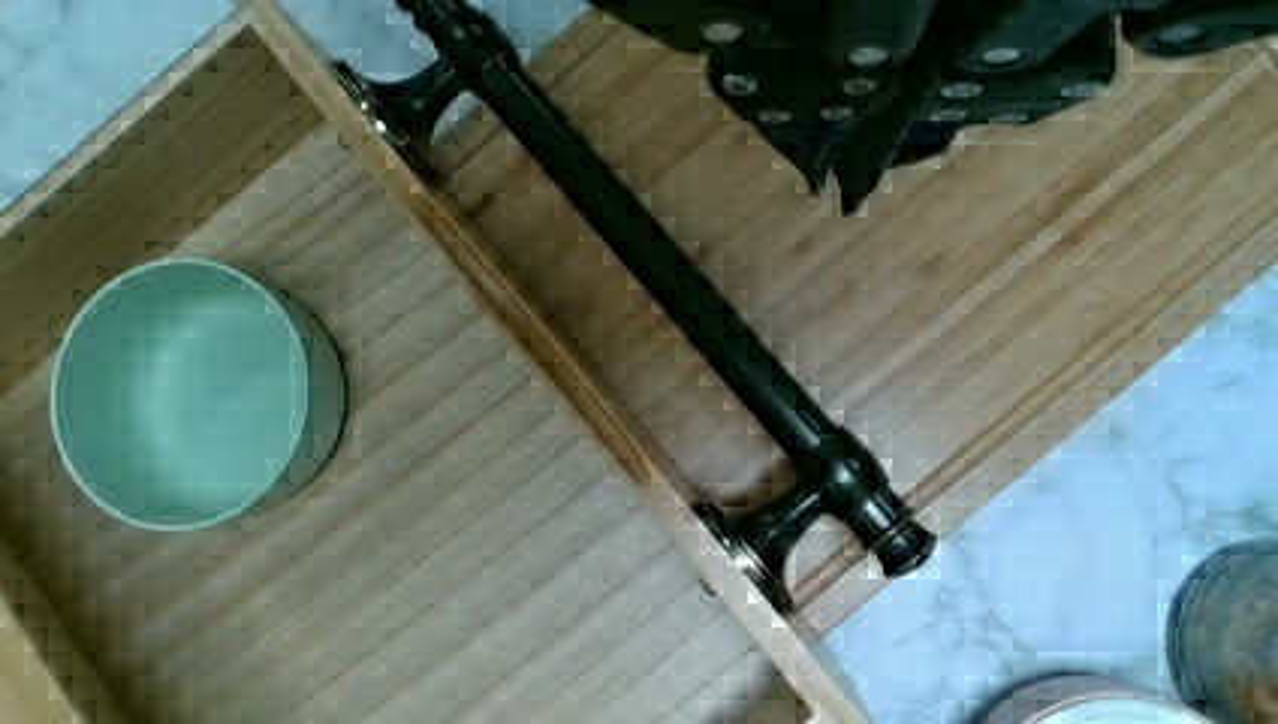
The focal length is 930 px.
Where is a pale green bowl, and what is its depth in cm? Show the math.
Pixel: (173, 393)
Endpoints: (149, 262), (237, 513)
Apparent span = √((237 - 149)² + (513 - 262)²) = 266 px
Physical span ≈ 11.9 cm
Depth = focal length · physical span / apparent span = 930 · 11.9 / 266 = 41.6 cm
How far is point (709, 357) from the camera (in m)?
0.364
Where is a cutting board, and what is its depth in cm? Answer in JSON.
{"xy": [1023, 257], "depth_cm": 42.4}
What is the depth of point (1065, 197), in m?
0.424
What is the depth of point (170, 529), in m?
0.393
